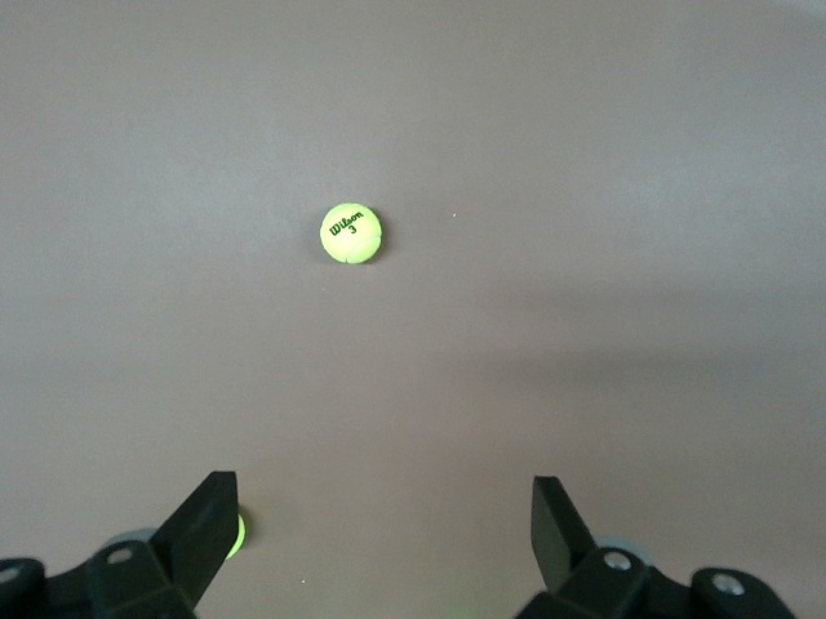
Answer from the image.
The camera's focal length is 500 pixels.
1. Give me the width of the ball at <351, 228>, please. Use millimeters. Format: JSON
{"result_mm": 67}
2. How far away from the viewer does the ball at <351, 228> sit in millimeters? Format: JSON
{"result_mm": 546}
